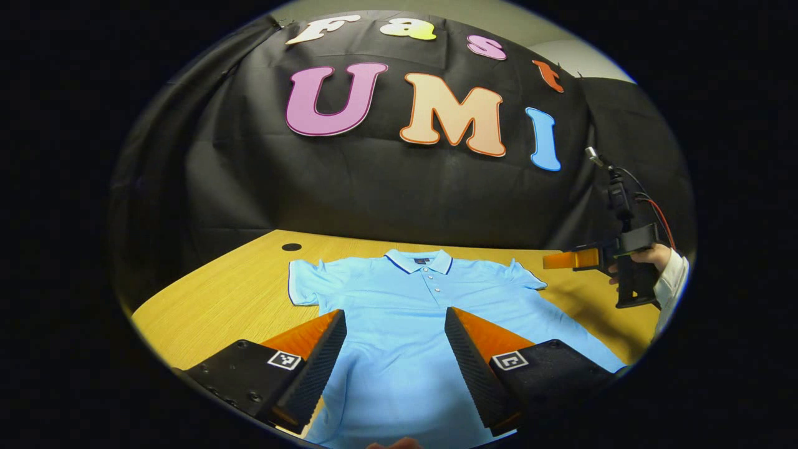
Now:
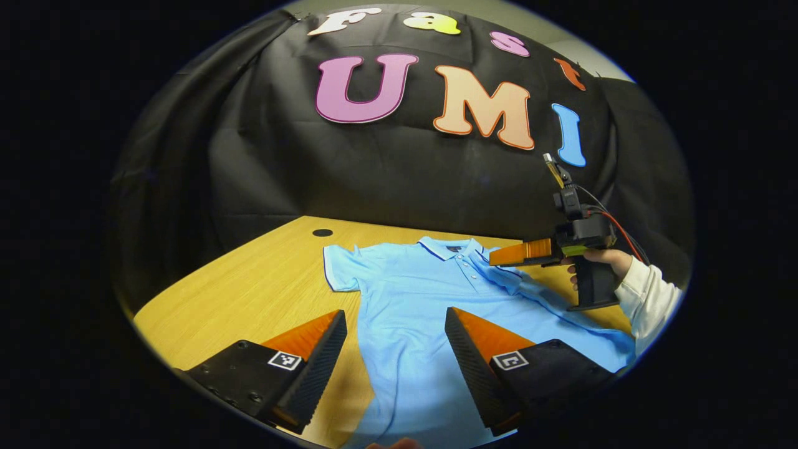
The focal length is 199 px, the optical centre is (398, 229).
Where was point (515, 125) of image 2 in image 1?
[486, 132]
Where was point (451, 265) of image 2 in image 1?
[415, 278]
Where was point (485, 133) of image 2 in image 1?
[453, 142]
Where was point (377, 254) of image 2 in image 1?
[342, 268]
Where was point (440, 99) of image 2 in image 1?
[408, 108]
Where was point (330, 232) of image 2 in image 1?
[299, 246]
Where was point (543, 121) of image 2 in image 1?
[515, 127]
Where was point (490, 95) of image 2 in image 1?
[460, 102]
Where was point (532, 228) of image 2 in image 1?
[504, 236]
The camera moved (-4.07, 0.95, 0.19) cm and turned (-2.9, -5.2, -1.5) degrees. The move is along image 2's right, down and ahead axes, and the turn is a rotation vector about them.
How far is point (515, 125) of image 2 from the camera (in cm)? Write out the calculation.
Same point in image 1: (486, 132)
Lens distortion: too large to triangulate
Estimated depth ≈ 47.4 cm
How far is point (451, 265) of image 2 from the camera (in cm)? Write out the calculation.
Same point in image 1: (415, 278)
Lens distortion: too large to triangulate
Estimated depth ≈ 40.6 cm
